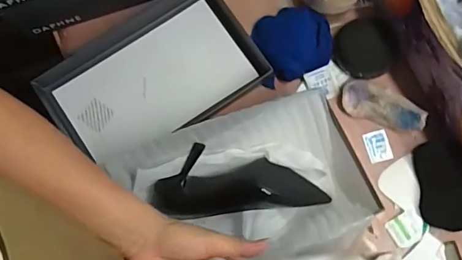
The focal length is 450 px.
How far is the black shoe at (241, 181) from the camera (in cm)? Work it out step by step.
Edge pixels: (150, 203), (315, 185)
Actual size parallel to the image plane: about 22.3 cm
Size in the image = sqrt((315 - 150)^2 + (203 - 185)^2) = 166 px
Distance = focal length * actual size / size in the image = 450 * 22.3 / 166 = 60.5 cm
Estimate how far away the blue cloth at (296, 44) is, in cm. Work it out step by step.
Edge pixels: (262, 53), (327, 19)
Actual size parallel to the image plane: about 11.0 cm
Size in the image = sqrt((327 - 262)^2 + (53 - 19)^2) = 73 px
Distance = focal length * actual size / size in the image = 450 * 11.0 / 73 = 67.8 cm
